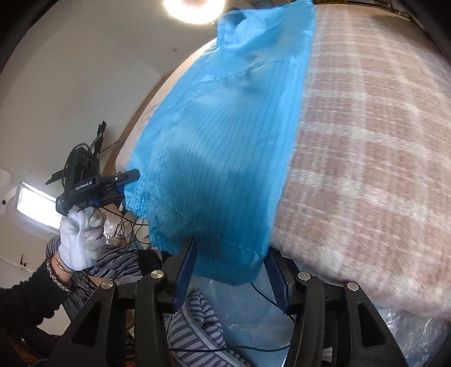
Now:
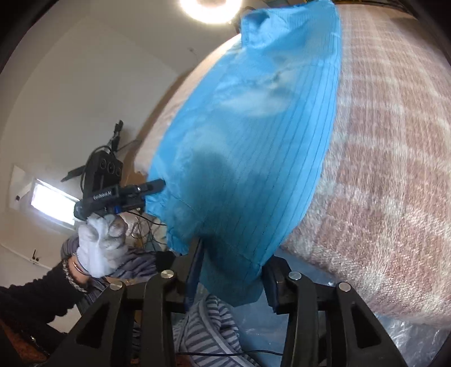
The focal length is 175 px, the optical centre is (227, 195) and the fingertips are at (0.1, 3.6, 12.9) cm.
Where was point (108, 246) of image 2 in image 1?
[89, 236]
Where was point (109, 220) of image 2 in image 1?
[89, 212]
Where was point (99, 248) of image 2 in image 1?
[80, 239]
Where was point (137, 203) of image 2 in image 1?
[115, 195]
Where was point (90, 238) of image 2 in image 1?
[71, 231]
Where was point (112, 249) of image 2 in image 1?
[92, 239]
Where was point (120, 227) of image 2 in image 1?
[99, 217]
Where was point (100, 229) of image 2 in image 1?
[80, 221]
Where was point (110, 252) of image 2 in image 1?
[91, 242]
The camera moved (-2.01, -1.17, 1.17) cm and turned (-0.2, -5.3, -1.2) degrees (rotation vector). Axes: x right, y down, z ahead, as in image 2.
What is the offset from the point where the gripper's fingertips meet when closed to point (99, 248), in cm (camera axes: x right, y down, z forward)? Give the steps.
Match in image 1: (80, 239)
Lens distortion: too large to triangulate
Depth by eye ≈ 23.5 cm
Right of the camera ≈ -22.5 cm
Down from the camera ≈ 9.1 cm
From the fingertips = (right, down, depth) − fingertips = (-22.5, 9.1, 23.5) − (0.1, 3.6, 12.9) = (-22.6, 5.5, 10.6) cm
If I closed now, would that point be between the fingertips? no
